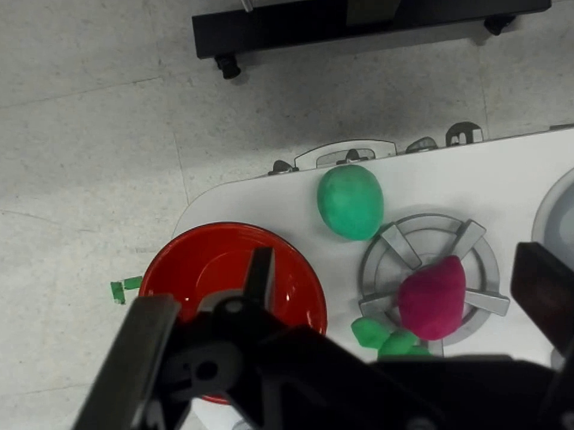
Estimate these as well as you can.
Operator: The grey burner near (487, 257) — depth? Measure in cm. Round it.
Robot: 43 cm.
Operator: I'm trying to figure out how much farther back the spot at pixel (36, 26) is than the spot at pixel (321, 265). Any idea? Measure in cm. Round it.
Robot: 44 cm.
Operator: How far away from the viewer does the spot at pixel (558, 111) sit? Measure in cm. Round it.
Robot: 80 cm.
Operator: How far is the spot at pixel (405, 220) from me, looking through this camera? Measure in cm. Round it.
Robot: 43 cm.
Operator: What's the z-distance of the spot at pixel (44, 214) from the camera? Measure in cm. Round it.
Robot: 94 cm.
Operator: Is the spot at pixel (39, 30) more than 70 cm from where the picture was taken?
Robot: Yep.
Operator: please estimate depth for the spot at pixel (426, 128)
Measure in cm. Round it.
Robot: 84 cm.
